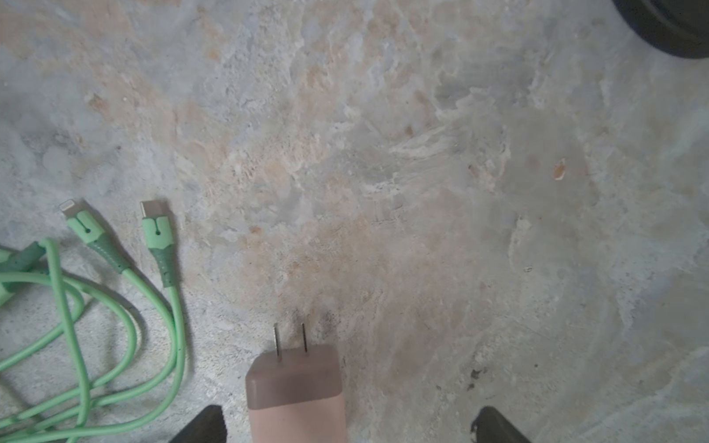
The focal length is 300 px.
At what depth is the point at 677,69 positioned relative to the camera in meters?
0.193

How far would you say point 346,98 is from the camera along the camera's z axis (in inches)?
6.46

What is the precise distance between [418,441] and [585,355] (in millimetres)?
107

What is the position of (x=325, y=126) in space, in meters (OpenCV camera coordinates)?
(-0.016, -0.046, 0.161)

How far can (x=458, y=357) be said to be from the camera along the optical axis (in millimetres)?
159

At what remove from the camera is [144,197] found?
5.75 inches

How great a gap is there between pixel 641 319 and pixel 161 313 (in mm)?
267

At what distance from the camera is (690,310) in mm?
179

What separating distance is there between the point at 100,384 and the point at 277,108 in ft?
0.493

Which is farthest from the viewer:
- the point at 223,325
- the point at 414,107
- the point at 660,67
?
the point at 660,67

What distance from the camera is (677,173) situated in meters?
0.187

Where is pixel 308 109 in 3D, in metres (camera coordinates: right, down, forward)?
(-0.025, -0.054, 0.161)

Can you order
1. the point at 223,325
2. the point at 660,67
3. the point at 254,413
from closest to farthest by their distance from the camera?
the point at 254,413, the point at 223,325, the point at 660,67

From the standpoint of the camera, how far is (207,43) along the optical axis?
0.157 meters

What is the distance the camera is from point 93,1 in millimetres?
152

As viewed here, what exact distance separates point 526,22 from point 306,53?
0.126m

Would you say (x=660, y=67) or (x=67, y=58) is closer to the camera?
(x=67, y=58)

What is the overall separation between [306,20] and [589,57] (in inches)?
6.44

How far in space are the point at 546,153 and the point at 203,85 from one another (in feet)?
0.623

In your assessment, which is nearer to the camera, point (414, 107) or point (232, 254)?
point (232, 254)

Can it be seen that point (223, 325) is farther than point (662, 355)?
No

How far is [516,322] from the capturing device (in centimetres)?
16.5

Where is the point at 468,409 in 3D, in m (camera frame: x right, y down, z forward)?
(0.063, 0.097, 0.156)
